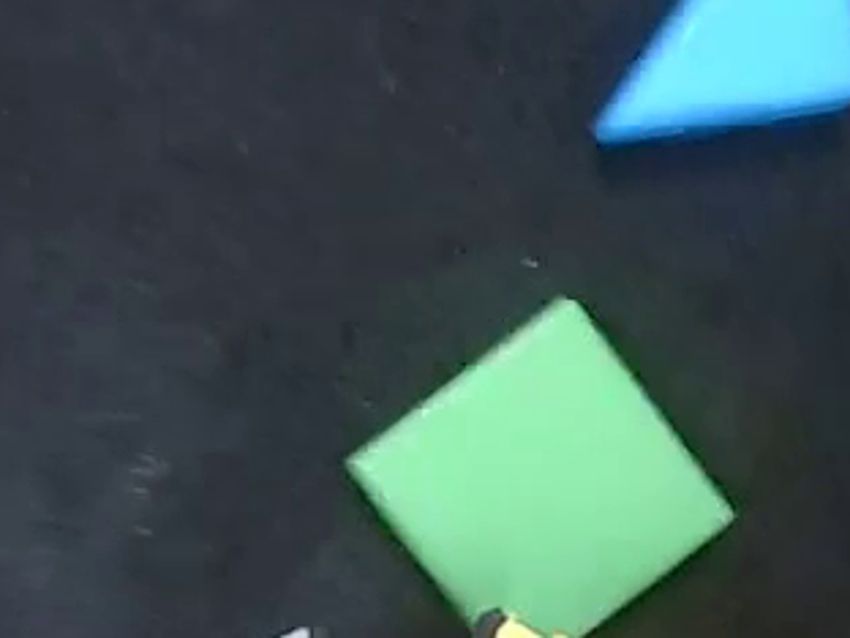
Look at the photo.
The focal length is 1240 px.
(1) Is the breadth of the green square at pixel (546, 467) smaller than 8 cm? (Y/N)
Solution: Y
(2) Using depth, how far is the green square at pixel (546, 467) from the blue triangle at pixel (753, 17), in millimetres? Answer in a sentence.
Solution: The blue triangle at pixel (753, 17) lies at a distance from the green square at pixel (546, 467) of about 62 mm.
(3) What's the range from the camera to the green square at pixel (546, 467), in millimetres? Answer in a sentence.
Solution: The range from the camera to the green square at pixel (546, 467) is 153 mm.
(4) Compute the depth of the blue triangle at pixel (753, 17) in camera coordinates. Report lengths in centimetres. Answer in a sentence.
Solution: Measured from the camera, the blue triangle at pixel (753, 17) is 15.5 cm away.
